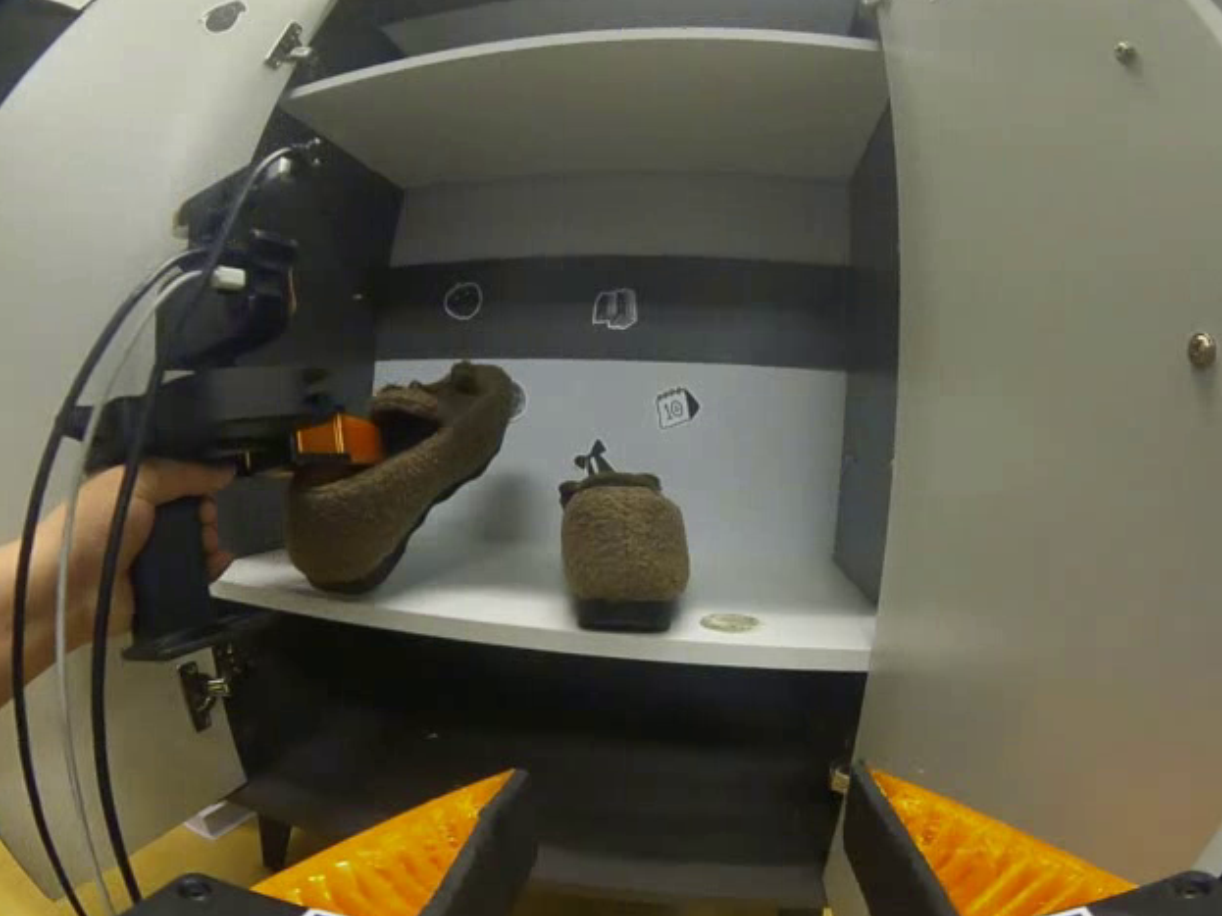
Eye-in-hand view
(1) Which way would a fan aimed from the fuzzy brown slipper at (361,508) at the shoe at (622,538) push the air, right or left as seen by the camera?
Solution: Right
(2) If the fuzzy brown slipper and the shoe were swept leftward together in the camera's view, which of the fuzzy brown slipper or the shoe would be at the back, liable to be bumped from behind?
Solution: The shoe
